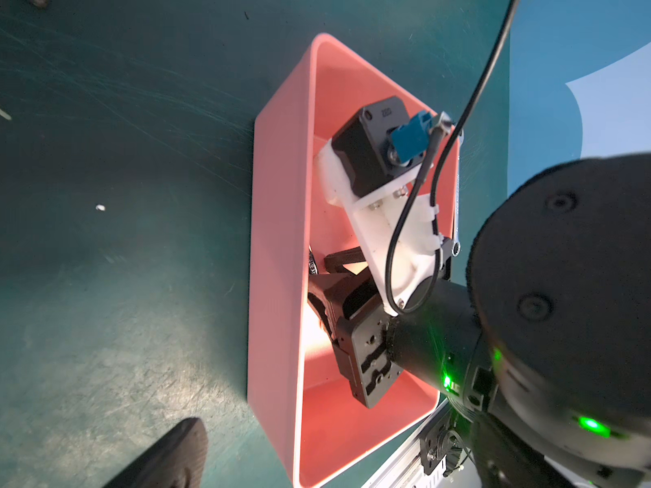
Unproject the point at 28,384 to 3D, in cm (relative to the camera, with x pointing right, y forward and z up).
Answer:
(-14.8, 14.3, -6.6)

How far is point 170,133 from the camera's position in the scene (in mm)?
173

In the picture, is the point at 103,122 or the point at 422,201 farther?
the point at 103,122

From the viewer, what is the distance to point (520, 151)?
50.0 centimetres

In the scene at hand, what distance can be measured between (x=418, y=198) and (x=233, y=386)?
0.183m

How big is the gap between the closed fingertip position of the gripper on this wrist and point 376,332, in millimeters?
65

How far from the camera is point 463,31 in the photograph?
36.9 cm

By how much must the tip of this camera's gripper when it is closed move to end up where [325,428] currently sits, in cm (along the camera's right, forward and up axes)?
(-0.5, 10.5, -7.4)

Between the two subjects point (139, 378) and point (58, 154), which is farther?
point (139, 378)

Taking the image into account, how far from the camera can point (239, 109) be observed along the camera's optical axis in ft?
0.643

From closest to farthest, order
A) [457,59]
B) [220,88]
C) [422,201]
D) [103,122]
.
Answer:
[422,201] < [103,122] < [220,88] < [457,59]

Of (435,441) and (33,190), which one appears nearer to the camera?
(33,190)

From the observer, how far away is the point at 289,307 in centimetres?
14.7

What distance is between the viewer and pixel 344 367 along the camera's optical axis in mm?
162

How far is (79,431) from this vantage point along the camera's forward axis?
0.511 ft

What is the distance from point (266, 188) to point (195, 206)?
0.048m

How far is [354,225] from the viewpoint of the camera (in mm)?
137

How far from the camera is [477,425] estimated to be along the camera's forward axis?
8.0cm

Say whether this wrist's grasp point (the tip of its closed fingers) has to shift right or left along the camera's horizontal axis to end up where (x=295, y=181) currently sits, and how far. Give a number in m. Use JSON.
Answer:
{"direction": "left", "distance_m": 0.021}

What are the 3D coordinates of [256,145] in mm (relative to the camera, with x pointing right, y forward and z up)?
(-47, 197, 64)

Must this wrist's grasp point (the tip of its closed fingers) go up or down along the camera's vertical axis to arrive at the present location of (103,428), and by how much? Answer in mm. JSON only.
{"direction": "down", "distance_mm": 47}

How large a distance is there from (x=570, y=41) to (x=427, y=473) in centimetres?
67.1

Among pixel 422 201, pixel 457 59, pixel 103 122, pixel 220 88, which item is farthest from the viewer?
pixel 457 59

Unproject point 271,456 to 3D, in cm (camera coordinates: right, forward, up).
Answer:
(-4.6, 23.0, -16.9)

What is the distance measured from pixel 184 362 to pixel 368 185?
0.162 m

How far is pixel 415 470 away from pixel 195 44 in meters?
0.503
